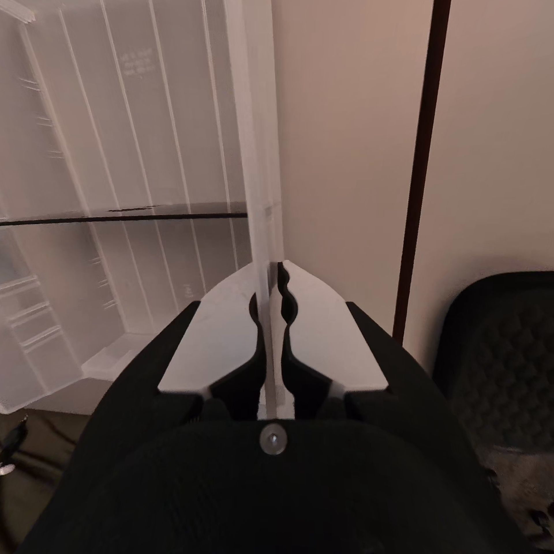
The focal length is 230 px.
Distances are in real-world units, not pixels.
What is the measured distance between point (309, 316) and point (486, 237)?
176 millimetres

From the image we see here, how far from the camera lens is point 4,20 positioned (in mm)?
156

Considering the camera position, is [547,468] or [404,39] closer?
[404,39]

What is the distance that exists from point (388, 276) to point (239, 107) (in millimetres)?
166

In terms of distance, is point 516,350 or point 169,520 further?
point 516,350

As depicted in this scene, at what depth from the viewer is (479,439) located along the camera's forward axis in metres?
0.232

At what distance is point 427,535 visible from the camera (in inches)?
1.50

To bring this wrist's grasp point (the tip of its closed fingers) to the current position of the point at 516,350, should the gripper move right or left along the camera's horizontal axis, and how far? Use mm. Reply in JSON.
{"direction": "right", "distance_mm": 199}

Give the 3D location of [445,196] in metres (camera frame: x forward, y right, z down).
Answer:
(0.169, 0.122, -0.059)

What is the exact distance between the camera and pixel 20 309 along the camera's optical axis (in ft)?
0.566

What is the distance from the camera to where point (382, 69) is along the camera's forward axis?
146mm

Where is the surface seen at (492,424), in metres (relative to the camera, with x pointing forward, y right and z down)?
(0.223, 0.207, 0.141)

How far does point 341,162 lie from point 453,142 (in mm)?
74

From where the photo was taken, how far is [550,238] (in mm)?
169

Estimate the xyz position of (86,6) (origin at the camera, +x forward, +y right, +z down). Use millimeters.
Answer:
(152, -125, -178)

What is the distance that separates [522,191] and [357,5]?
16.1 centimetres

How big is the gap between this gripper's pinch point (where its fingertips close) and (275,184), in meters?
0.053

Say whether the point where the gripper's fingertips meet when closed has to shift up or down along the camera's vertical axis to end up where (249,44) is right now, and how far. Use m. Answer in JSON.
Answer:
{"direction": "up", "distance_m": 0.069}

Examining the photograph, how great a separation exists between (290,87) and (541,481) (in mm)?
1978

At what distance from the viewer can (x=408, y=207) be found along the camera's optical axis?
176 millimetres

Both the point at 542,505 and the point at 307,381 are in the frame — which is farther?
the point at 542,505

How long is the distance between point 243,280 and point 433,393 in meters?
0.079

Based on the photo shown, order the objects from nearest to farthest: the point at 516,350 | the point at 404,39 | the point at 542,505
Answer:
1. the point at 404,39
2. the point at 516,350
3. the point at 542,505

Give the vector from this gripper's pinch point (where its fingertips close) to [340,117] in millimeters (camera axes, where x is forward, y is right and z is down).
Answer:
(14, 44, -102)

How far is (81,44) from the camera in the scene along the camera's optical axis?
16.1 centimetres

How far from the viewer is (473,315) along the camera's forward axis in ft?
0.630

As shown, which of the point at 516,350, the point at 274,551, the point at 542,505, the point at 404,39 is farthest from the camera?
the point at 542,505
